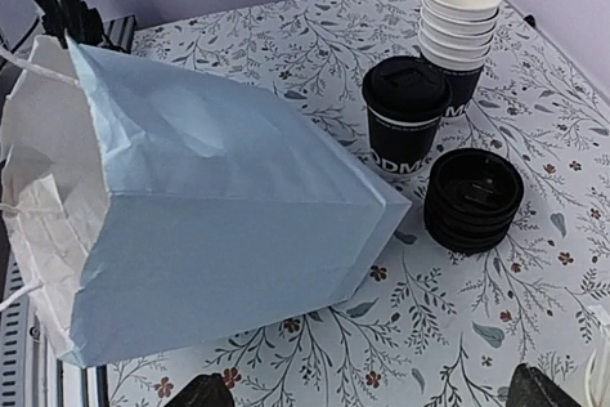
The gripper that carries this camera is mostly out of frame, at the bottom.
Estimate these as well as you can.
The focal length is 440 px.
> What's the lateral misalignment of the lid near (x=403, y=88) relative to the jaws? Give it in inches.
right 1.6
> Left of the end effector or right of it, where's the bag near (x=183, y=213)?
left
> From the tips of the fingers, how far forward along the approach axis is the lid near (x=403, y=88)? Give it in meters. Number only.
0.340
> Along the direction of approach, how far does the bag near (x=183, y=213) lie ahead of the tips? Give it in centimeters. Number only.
9.0
